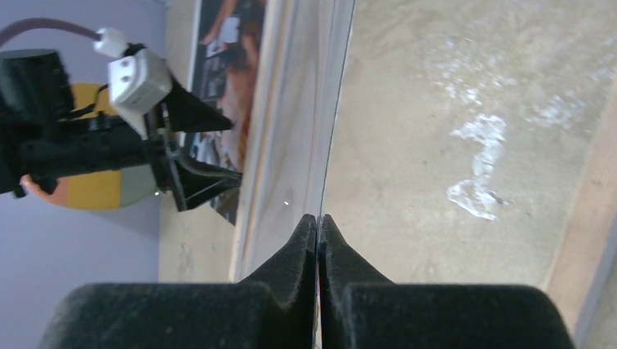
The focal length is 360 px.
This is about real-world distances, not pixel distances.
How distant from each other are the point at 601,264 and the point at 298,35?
315 millimetres

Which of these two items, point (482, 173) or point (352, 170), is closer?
point (482, 173)

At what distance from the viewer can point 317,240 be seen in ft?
0.365

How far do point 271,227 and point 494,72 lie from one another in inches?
10.60

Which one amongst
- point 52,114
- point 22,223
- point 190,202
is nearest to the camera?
point 52,114

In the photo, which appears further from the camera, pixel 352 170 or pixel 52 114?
pixel 52 114

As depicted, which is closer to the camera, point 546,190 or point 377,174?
point 546,190

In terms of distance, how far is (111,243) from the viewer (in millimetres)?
783

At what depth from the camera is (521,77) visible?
0.608ft

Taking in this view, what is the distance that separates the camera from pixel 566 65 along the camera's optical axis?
0.552 ft

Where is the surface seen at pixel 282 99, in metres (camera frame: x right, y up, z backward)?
(-0.027, 0.080, -0.381)

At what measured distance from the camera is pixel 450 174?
216 millimetres

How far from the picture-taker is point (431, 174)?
0.750ft

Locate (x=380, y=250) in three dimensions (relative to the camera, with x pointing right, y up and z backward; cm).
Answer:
(5.4, -5.7, -26.1)

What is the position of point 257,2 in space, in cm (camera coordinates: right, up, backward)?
(-6.2, 21.3, -44.4)

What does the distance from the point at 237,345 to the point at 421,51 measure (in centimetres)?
24.6

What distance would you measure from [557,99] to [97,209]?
0.689 meters

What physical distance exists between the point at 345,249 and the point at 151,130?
0.296 metres

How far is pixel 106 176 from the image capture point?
2.099 ft

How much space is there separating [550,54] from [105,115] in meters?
0.379

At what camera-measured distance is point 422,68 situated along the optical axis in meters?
0.238

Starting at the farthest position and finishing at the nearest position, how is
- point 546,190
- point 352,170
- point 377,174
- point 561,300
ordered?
point 352,170, point 377,174, point 546,190, point 561,300

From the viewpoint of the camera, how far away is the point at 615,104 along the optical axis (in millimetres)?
151
